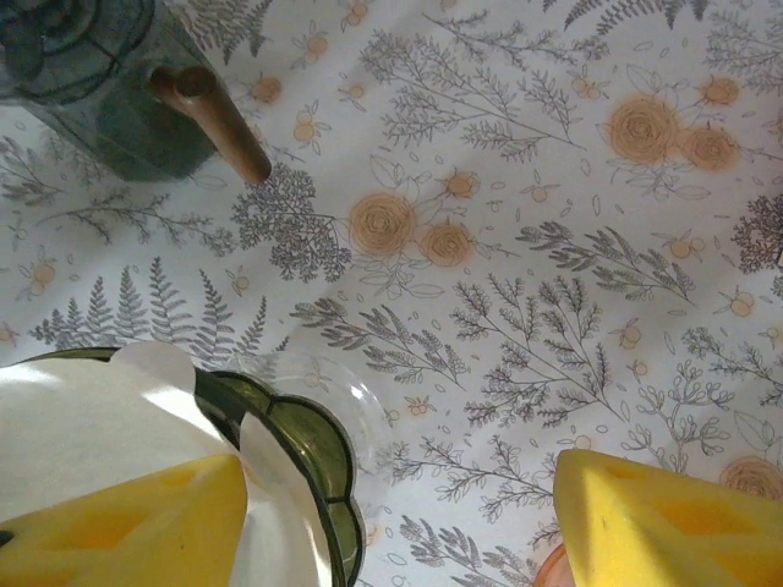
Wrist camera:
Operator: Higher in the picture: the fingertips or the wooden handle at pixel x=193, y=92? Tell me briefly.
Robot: In the picture, the wooden handle at pixel x=193, y=92 appears higher than the fingertips.
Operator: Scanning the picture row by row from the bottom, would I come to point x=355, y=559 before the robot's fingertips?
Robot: Yes.
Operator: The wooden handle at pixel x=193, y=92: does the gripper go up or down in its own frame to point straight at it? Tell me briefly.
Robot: You'd move up.
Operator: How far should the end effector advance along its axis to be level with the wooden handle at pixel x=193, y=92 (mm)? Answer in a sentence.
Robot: Moving straight along its axis, the tool tip reaches the level of the wooden handle at pixel x=193, y=92 after 155 mm.
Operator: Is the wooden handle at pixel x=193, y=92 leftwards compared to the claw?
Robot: yes
